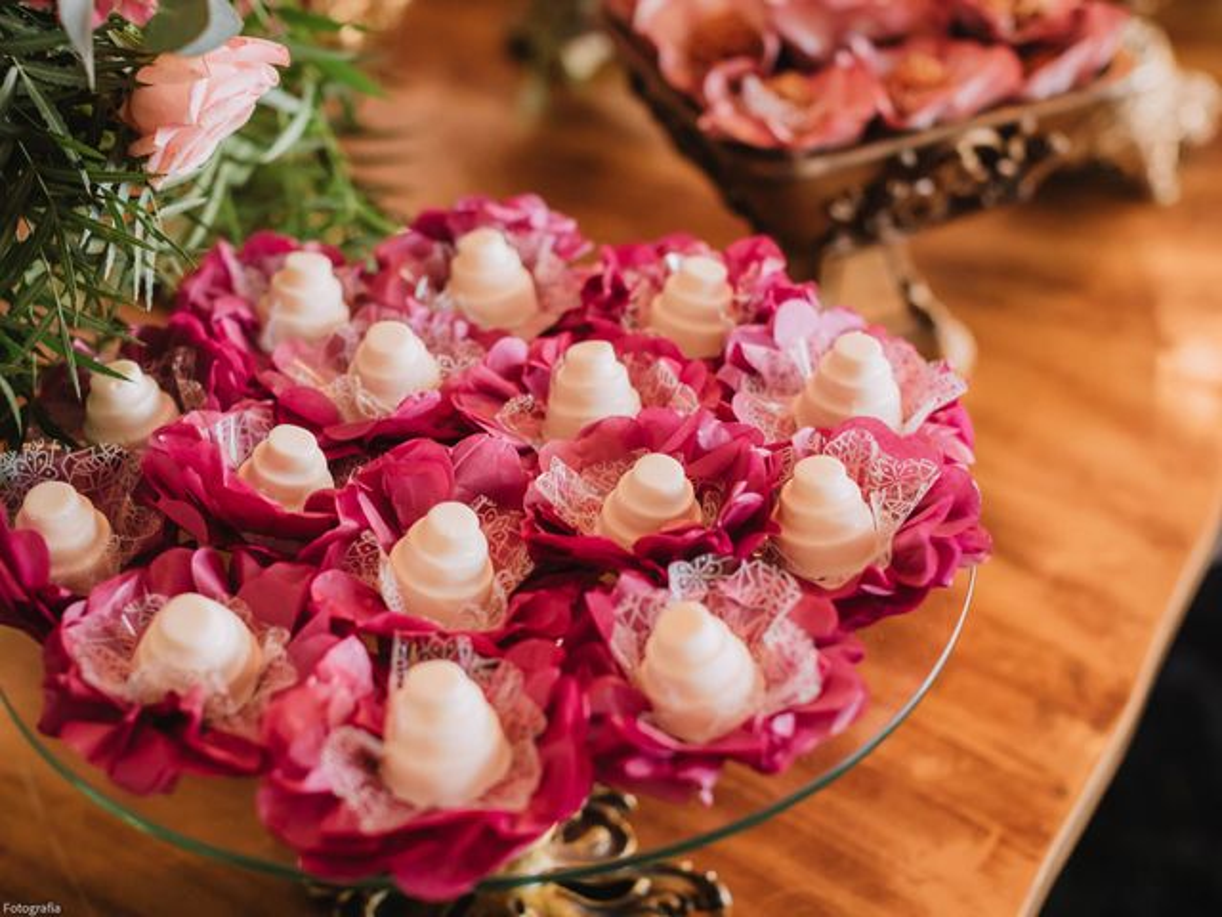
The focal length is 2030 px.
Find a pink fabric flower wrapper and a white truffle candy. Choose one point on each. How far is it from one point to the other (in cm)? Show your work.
Pink fabric flower wrapper: pixel (392, 830), depth ≈ 51.8 cm
White truffle candy: pixel (442, 738), depth ≈ 52.5 cm
Difference across the image ≈ 2.5 cm
Depth difference = 52.5 - 51.8 = 0.7 cm
Straight-line distance = sqrt(difference across the image^2 + depth difference^2) = sqrt(2.5^2 + 0.7^2) = 2.6 cm
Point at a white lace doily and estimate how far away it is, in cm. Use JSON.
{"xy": [802, 363], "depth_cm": 64.9}
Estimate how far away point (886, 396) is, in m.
0.627
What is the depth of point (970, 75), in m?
0.847
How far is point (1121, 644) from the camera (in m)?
0.811
